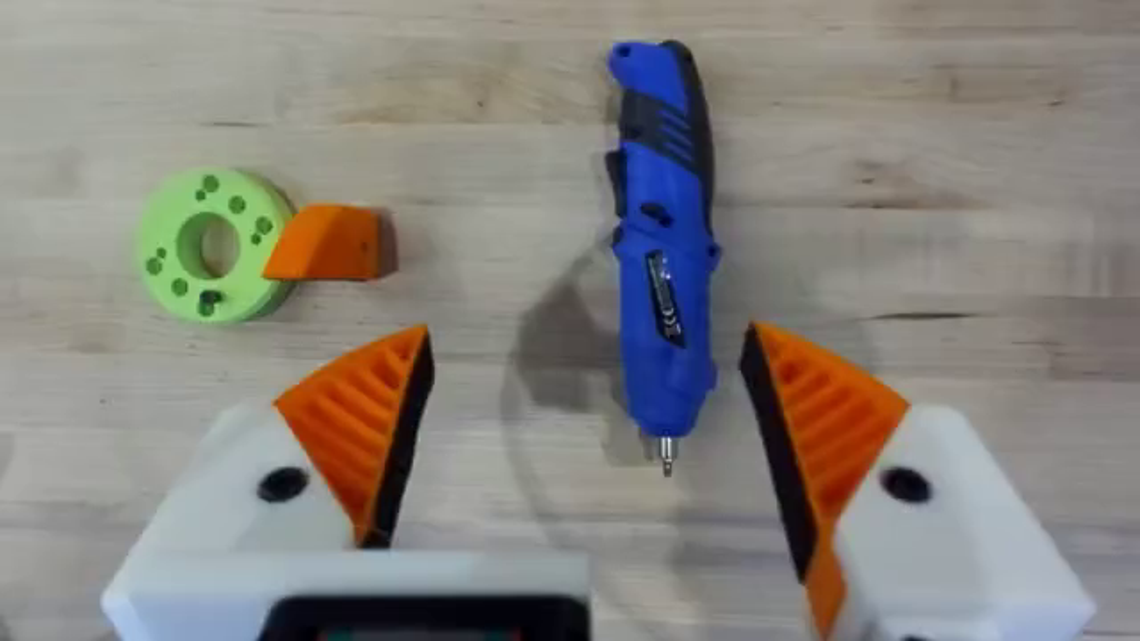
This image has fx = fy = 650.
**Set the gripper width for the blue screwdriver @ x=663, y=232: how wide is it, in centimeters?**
5.3 centimeters

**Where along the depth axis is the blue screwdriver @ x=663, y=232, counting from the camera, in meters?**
0.323 meters

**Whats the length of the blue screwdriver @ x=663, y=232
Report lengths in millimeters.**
200 millimeters

